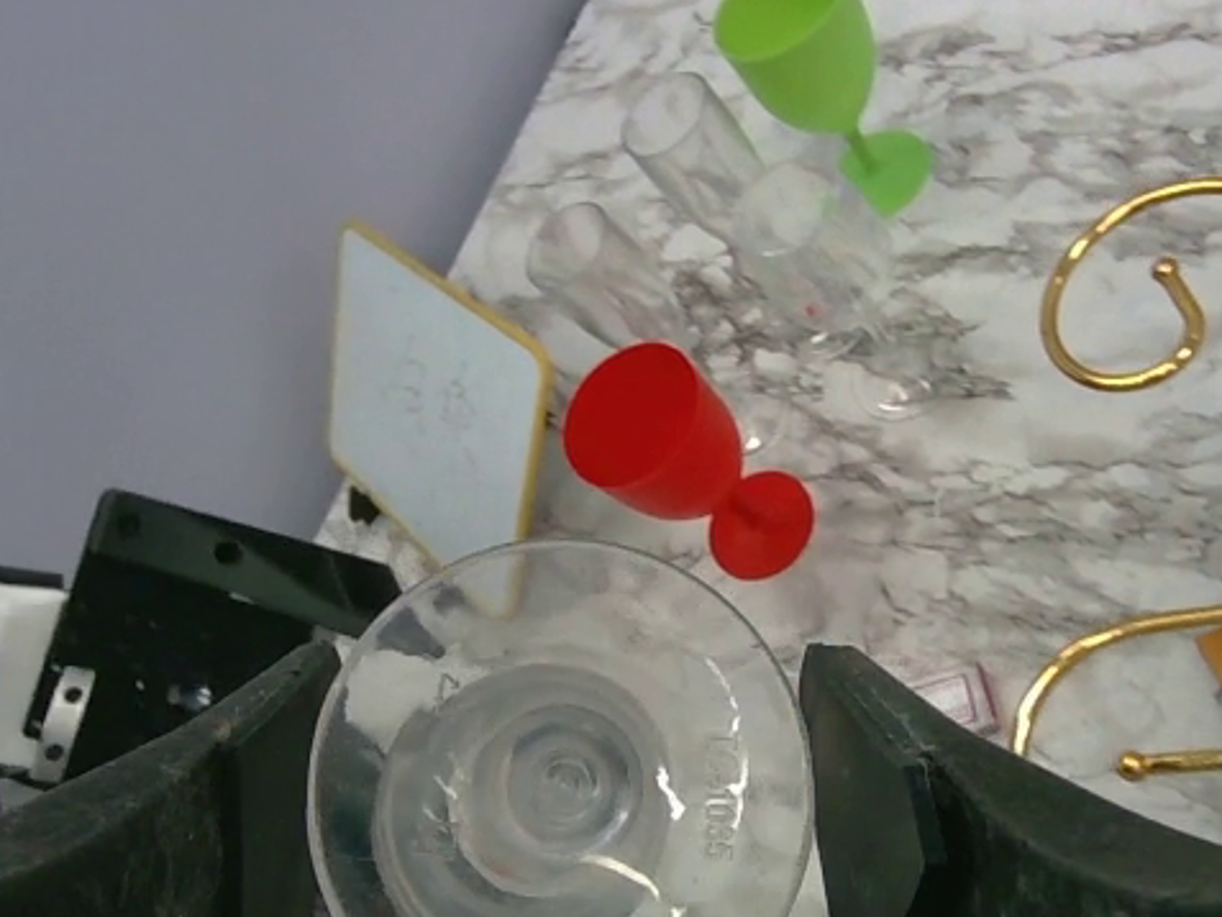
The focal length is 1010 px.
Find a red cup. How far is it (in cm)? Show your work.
Location: (649, 436)
Edges: (590, 372), (720, 503)
Span in pixels = sqrt((720 - 590)^2 + (503 - 372)^2) = 185 px
Actual span: about 10.0 cm
Depth = focal length * actual span / span in pixels = 1010 * 10.0 / 185 = 54.6 cm
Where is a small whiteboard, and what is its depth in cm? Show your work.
Location: (439, 380)
Edges: (431, 556), (447, 282)
Span in pixels = sqrt((447 - 431)^2 + (556 - 282)^2) = 274 px
Actual span: about 20.7 cm
Depth = focal length * actual span / span in pixels = 1010 * 20.7 / 274 = 76.3 cm
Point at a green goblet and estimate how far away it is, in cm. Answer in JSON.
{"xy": [790, 26], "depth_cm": 60.1}
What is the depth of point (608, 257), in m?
0.56
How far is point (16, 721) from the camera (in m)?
0.32
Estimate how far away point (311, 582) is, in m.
0.34
